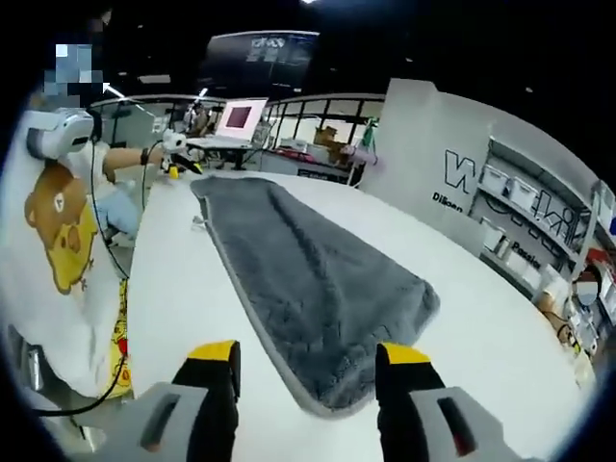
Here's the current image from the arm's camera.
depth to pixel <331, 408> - 12 cm
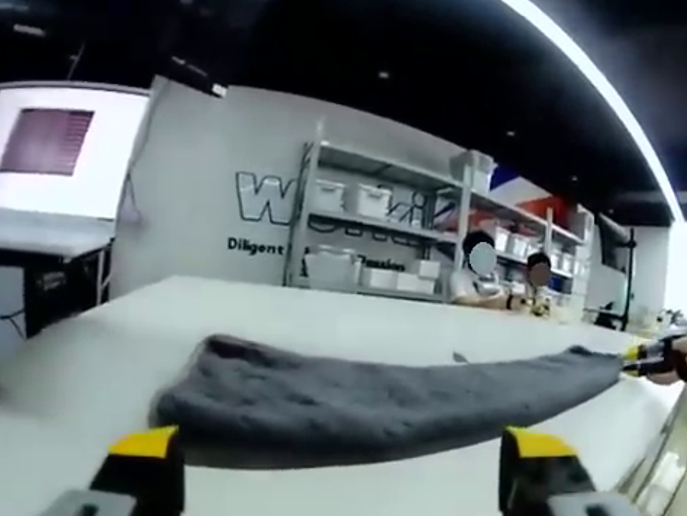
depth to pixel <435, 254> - 334 cm
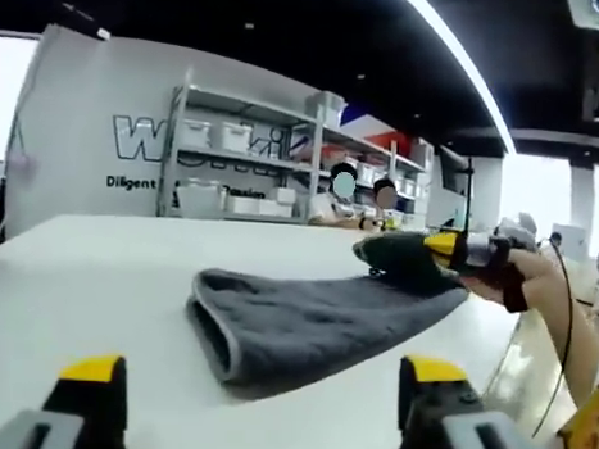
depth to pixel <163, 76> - 230 cm
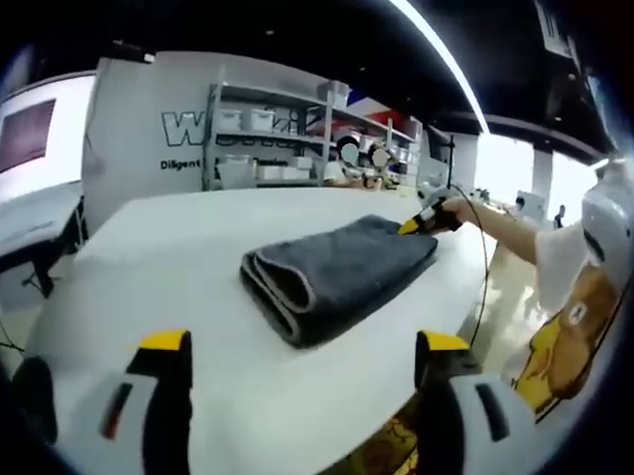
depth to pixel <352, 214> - 73 cm
